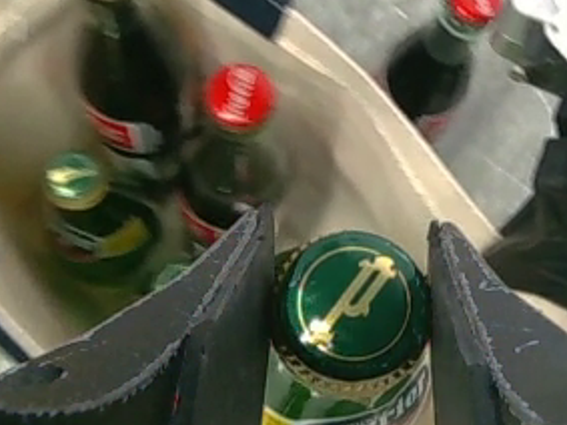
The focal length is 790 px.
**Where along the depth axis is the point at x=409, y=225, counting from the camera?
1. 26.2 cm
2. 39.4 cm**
2.

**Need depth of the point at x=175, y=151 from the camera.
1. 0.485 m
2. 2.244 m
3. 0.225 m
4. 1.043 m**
1.

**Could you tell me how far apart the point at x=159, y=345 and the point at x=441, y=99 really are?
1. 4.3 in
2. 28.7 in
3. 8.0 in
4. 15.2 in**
4.

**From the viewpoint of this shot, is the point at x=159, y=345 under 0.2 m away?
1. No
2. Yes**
2.

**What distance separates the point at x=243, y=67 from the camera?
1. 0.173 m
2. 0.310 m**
2.

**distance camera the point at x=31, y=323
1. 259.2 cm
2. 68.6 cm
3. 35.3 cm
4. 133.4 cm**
3.

